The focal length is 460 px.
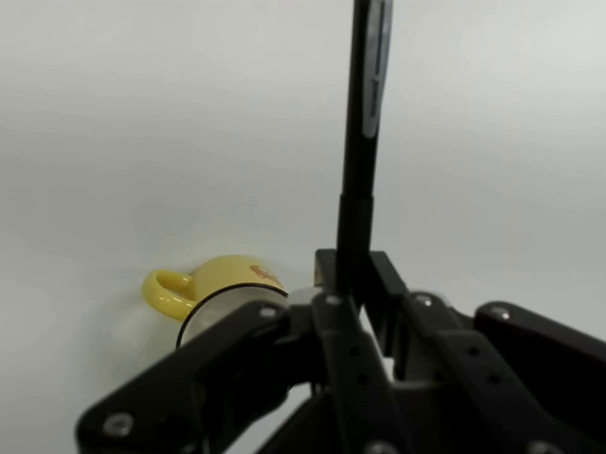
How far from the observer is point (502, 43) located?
0.398m

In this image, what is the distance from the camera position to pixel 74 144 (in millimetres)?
328

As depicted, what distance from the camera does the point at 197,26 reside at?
0.330 metres

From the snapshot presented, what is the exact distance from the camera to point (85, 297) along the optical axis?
359 millimetres

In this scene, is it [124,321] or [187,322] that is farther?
[124,321]

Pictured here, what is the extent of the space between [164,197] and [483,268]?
0.303 metres

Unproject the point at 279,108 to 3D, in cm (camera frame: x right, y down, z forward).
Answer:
(-1.8, -9.3, 36.2)

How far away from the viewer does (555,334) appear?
0.116m

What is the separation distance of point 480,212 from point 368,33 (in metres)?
0.343

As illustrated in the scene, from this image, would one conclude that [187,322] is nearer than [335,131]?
Yes

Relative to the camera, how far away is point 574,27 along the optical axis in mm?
411

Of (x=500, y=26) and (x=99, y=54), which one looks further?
(x=500, y=26)

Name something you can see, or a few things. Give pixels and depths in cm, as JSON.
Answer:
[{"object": "black pen", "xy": [360, 157], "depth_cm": 14.0}, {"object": "mug", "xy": [224, 270], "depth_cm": 34.4}]

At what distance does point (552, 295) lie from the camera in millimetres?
483

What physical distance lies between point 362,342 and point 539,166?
0.401 meters

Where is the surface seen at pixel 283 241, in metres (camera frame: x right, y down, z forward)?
(-0.017, 0.013, 0.392)

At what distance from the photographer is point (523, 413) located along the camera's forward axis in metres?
0.080

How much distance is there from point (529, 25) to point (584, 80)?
0.076 m
